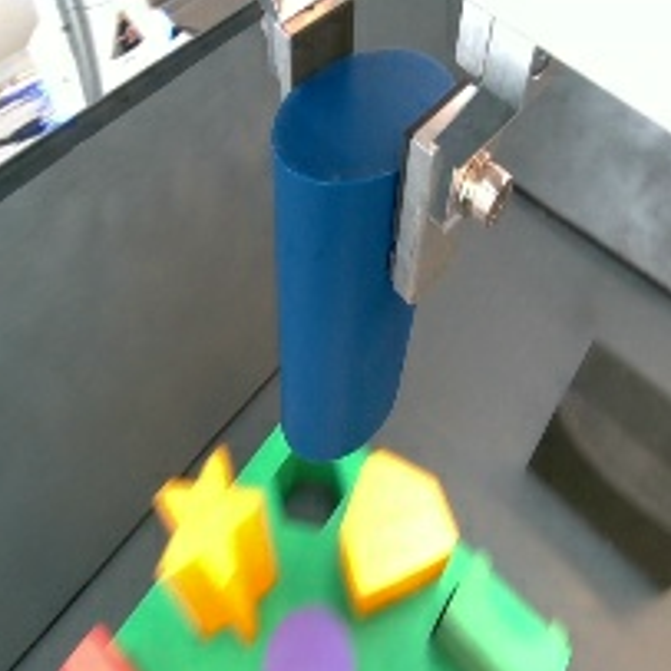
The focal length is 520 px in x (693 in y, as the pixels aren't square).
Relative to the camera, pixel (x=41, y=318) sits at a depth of 36.9 cm.
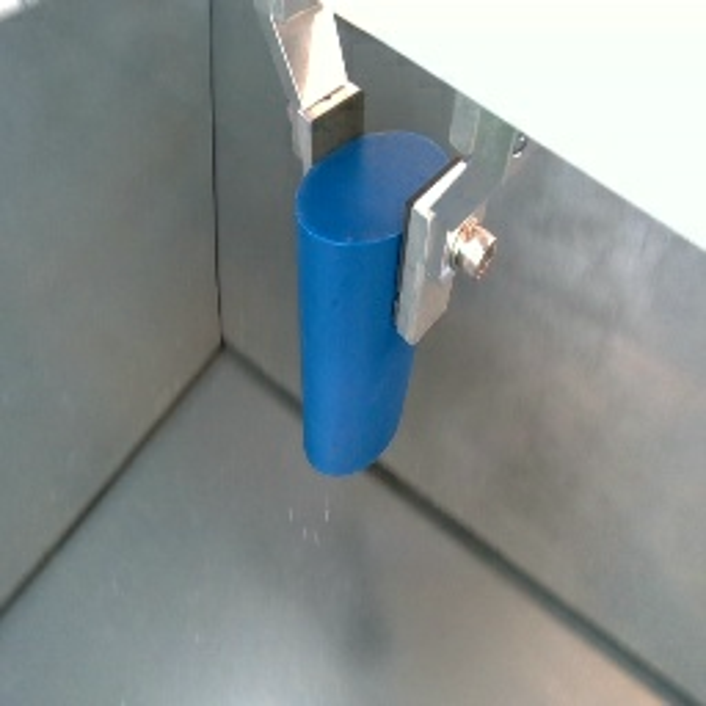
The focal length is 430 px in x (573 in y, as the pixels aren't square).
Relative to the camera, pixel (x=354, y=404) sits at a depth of 16.3 cm.
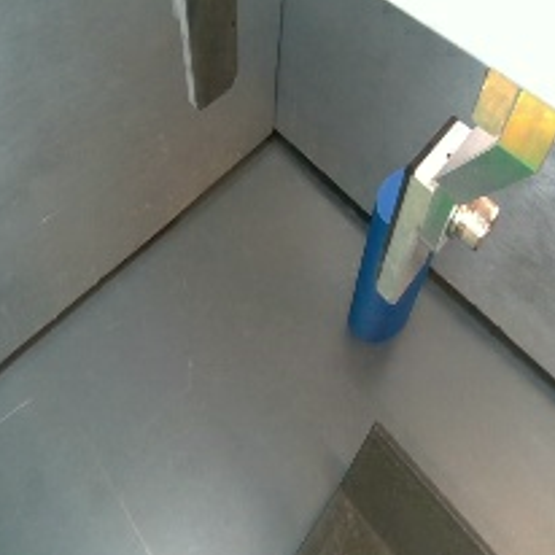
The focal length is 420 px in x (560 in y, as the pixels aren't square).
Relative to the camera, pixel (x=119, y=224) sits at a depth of 33.2 cm.
